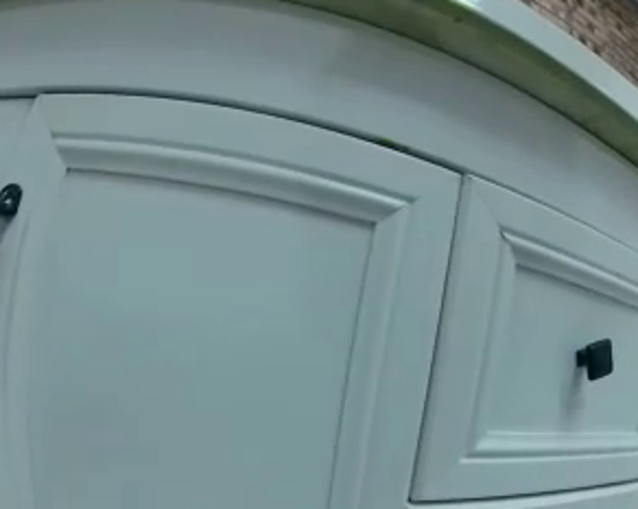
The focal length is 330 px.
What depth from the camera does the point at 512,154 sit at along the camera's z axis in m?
0.21

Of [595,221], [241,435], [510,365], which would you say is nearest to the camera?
[241,435]

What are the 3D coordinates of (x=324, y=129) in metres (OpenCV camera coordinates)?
(0.002, -0.074, 0.202)

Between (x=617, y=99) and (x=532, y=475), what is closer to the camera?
(x=532, y=475)

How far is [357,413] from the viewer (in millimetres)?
172

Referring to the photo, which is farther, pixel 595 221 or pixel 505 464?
pixel 595 221

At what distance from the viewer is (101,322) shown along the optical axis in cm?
17.1

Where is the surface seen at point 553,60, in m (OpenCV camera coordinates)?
(0.154, -0.152, 0.194)

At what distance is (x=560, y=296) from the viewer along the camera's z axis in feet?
0.65

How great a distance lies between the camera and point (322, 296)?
0.18 meters

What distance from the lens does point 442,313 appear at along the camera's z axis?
0.616ft

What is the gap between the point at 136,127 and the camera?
19.2cm

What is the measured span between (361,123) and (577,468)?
0.987ft

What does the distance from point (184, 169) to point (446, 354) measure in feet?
0.61

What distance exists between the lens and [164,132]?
0.19 metres

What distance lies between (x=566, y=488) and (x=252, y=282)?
0.28m

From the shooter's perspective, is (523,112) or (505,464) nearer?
(505,464)

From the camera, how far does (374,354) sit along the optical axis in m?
0.18

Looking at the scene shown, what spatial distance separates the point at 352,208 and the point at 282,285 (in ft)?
0.19

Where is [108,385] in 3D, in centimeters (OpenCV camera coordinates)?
(-11.8, 6.3, 16.4)

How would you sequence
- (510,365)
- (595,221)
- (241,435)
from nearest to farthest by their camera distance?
1. (241,435)
2. (510,365)
3. (595,221)

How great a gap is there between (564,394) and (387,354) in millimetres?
150

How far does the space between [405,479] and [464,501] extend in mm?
50
